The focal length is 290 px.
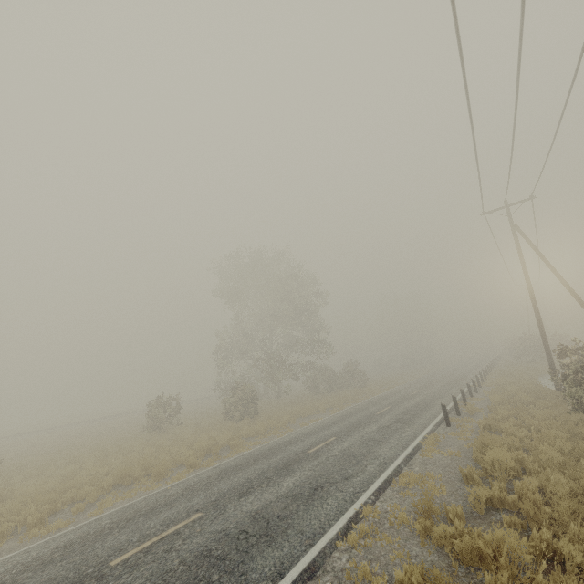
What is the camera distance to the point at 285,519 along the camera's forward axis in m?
6.97

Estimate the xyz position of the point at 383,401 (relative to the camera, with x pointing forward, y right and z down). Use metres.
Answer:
(22.38, 7.03, 8.36)

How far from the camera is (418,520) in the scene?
20.4 ft

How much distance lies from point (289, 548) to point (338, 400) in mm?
20946

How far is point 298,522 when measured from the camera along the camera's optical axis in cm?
679

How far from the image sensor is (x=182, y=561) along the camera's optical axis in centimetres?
585

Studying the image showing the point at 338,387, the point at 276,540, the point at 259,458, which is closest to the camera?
the point at 276,540

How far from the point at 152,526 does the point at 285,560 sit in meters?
4.09

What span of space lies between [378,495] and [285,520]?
262 cm

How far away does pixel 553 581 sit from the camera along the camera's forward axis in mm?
4098

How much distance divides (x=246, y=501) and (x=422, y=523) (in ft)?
15.2

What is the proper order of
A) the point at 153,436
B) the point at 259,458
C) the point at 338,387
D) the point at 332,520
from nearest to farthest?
the point at 332,520 → the point at 259,458 → the point at 153,436 → the point at 338,387

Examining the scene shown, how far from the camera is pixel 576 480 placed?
709cm

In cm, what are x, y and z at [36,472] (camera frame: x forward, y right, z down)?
(1559, -1361, 962)

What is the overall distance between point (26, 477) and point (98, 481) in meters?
6.09

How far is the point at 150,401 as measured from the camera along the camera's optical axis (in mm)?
23875

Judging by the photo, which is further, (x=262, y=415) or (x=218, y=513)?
(x=262, y=415)

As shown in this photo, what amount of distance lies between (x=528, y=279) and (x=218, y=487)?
20.4 meters

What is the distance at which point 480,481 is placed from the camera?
7598 millimetres

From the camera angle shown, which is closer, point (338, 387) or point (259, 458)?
point (259, 458)

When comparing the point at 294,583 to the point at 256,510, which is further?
the point at 256,510
